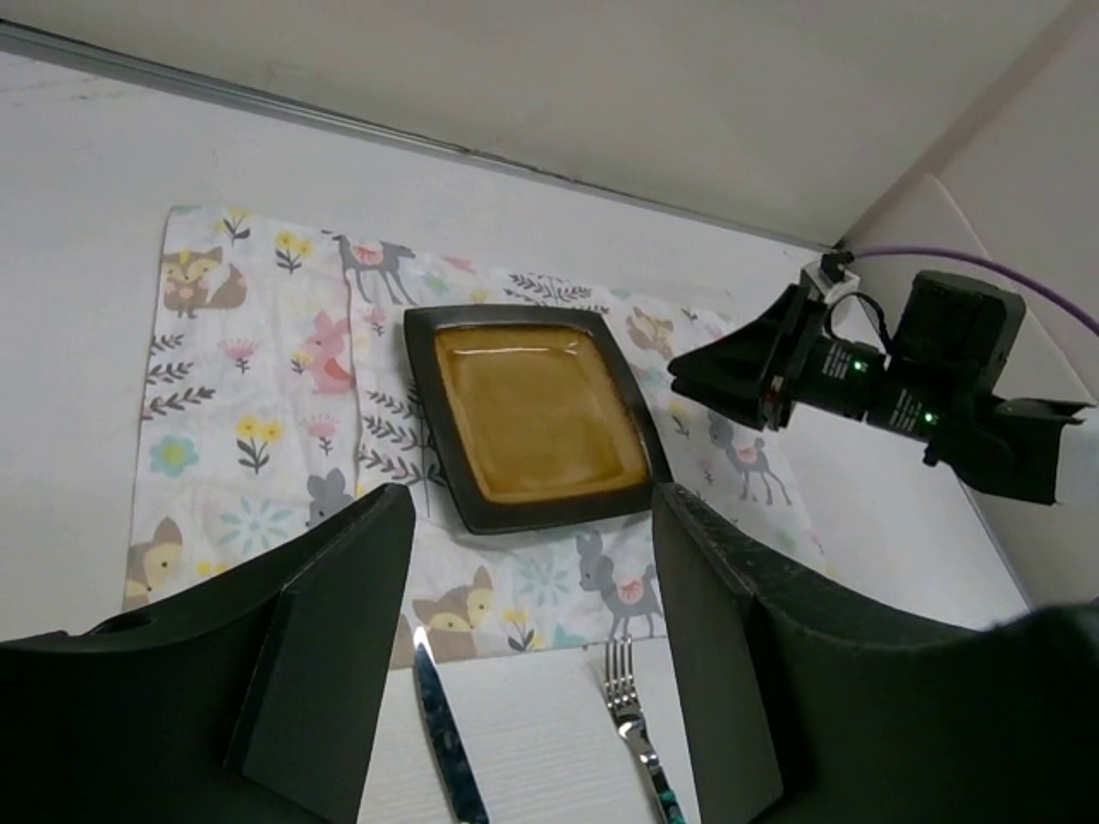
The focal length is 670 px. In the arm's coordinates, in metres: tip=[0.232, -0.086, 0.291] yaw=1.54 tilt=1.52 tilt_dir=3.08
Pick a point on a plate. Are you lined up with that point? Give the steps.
Plate: pixel (534, 414)
Where the gripper would land if lowered straight down: (315, 731)
Gap right in the picture ~ 0.125 m
Gap up in the picture ~ 0.244 m
Picture right, in the arm's axes = (cos(yaw), sin(yaw)) = (cos(1.54), sin(1.54)) = (0.031, 1.000)
Picture up, in the arm's axes = (-sin(yaw), cos(yaw)) = (-1.000, 0.031)
Move = gap right * picture right + gap up * picture up = 0.125 * (0.031, 1.000) + 0.244 * (-1.000, 0.031) = (-0.240, 0.133) m
New position = tip + move = (0.232, -0.086) + (-0.240, 0.133) = (-0.008, 0.047) m
Length of the move = sqrt((-0.240)**2 + 0.133**2) = 0.274 m
Lined up (within 0.02 m)? 0.274 >= 0.02, so no
